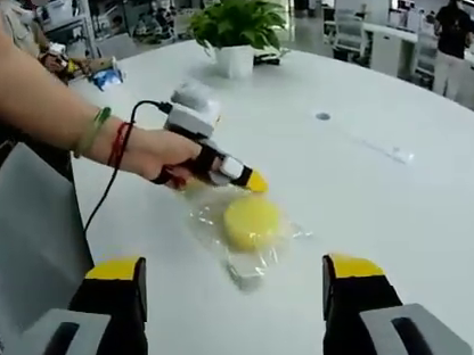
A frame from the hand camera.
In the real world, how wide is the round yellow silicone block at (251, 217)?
Approximately 2.9 inches
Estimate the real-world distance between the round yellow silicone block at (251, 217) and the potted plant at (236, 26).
Approximately 27.4 inches
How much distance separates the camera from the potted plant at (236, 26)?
Approximately 30.0 inches
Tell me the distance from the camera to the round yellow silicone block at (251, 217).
Approximately 12.3 inches
